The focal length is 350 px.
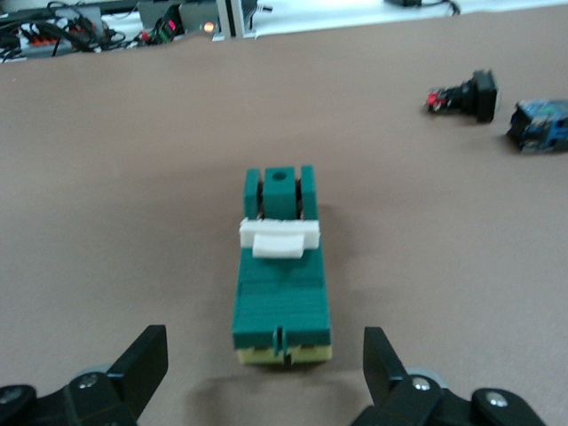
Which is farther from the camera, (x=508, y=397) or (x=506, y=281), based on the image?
(x=506, y=281)

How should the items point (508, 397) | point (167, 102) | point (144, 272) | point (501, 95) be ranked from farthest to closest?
point (167, 102), point (501, 95), point (144, 272), point (508, 397)

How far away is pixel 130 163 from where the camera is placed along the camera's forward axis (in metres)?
0.320

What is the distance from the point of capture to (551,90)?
14.48 inches

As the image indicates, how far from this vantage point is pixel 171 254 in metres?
0.227

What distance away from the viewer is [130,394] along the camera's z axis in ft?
0.385

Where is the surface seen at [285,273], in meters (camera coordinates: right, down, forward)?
(-0.001, 0.028, 0.168)

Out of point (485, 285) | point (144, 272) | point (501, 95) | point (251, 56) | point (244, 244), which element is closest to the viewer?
point (244, 244)

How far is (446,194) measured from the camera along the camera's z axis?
0.822ft

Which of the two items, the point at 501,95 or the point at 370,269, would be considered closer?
the point at 370,269

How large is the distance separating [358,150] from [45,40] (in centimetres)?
72.1

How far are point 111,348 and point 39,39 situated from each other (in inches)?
30.25

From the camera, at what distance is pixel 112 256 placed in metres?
0.229

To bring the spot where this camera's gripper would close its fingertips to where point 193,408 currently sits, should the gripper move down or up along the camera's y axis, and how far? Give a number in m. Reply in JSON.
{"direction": "down", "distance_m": 0.023}

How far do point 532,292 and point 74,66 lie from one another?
713 mm

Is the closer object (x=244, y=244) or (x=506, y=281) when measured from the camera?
(x=244, y=244)

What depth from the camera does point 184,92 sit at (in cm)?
44.8

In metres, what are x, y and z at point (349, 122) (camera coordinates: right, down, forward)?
(0.064, -0.097, 0.350)

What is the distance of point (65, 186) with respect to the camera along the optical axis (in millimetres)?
300

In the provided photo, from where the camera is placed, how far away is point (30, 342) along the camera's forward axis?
0.606ft

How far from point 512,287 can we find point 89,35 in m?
0.849

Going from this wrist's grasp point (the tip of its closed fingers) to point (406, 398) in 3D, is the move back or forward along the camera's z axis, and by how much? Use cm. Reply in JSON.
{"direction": "back", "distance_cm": 6.6}

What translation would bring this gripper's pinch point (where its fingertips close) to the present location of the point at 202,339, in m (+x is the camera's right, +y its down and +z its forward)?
(-0.033, 0.001, 0.014)

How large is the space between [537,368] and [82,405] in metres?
0.180

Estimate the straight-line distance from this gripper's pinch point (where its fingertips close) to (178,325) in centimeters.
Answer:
5.3

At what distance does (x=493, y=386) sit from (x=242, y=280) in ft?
0.398

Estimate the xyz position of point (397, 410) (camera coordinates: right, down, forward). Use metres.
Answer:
(0.029, 0.052, 0.091)
